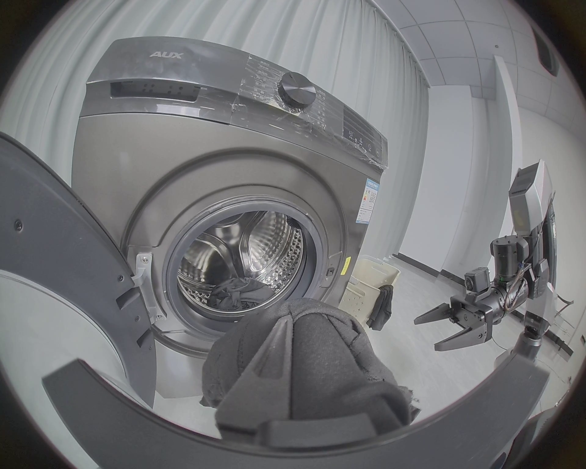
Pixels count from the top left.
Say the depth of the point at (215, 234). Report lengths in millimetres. 494
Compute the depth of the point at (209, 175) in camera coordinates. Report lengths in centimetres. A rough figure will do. 19
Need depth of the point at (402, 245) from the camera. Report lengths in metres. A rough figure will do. 2.13
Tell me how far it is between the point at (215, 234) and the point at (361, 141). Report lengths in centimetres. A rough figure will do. 49
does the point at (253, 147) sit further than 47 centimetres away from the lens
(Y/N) N
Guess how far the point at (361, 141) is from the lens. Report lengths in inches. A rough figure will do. 11
